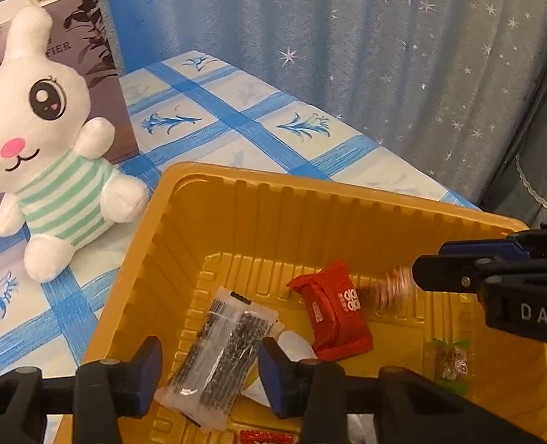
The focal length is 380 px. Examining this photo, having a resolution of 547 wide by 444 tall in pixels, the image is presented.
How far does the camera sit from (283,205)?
256mm

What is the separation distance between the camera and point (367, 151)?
1.249 ft

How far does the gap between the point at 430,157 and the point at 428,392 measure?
1160 millimetres

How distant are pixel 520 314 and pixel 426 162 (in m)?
1.110

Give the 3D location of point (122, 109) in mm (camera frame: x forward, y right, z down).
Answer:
(324, -137, -108)

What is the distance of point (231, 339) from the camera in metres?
0.221

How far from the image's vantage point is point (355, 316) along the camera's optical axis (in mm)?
237

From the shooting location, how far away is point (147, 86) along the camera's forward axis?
465mm

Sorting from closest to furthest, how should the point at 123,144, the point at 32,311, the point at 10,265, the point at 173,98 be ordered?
the point at 32,311 → the point at 10,265 → the point at 123,144 → the point at 173,98

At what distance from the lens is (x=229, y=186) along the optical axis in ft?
0.826

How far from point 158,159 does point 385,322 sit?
0.257m

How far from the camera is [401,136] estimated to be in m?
0.965

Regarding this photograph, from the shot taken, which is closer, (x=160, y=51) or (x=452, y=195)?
(x=452, y=195)

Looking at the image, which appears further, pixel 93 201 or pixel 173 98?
pixel 173 98

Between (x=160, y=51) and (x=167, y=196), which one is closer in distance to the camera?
(x=167, y=196)

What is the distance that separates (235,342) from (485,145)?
1.131 meters

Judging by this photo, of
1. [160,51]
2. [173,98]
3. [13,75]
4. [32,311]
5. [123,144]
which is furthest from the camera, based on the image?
[160,51]

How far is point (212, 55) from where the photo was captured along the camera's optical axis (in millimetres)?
564

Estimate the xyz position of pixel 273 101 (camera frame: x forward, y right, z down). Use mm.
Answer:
(434, 3, -142)

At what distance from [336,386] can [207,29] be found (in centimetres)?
57.4

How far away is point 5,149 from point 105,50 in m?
0.127

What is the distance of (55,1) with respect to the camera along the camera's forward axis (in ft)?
0.729

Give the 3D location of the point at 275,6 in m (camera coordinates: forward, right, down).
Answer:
(0.542, 0.016, -0.346)
